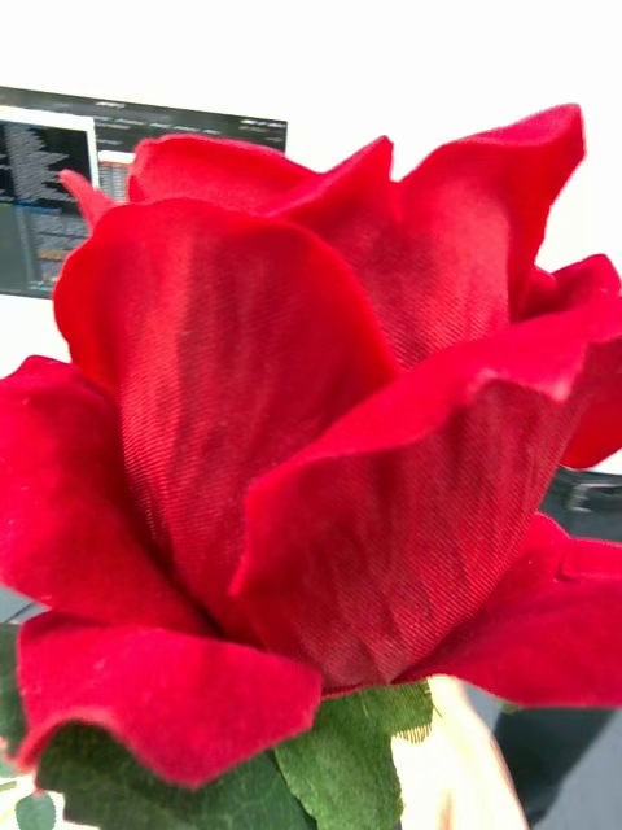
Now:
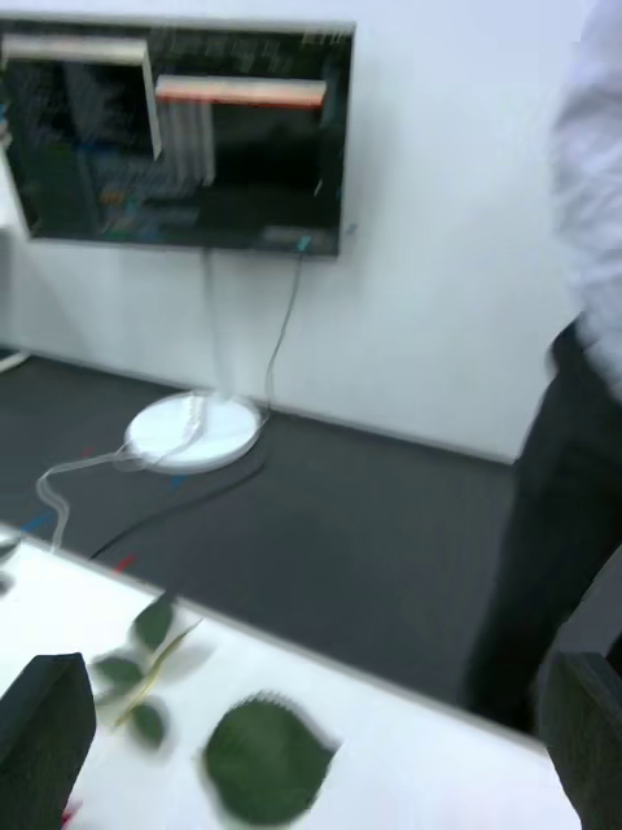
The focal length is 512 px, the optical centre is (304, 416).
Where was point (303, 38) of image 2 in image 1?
[243, 121]
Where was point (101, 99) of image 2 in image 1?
[45, 161]
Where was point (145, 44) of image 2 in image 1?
[92, 114]
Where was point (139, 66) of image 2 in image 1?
[83, 133]
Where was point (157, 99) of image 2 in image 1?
[101, 164]
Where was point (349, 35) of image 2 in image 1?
[285, 122]
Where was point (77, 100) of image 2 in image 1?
[19, 160]
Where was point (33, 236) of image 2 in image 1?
out of view
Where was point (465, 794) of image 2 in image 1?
out of view
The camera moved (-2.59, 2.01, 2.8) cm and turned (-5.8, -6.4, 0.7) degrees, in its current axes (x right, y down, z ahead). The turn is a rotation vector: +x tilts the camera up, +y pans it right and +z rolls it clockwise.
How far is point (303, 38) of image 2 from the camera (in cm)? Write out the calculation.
In image 1: (243, 121)
Lens distortion: too large to triangulate
Depth by eye ~ 135.2 cm
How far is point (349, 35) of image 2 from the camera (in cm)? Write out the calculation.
In image 1: (285, 122)
Lens distortion: too large to triangulate
Depth by eye ~ 133.8 cm
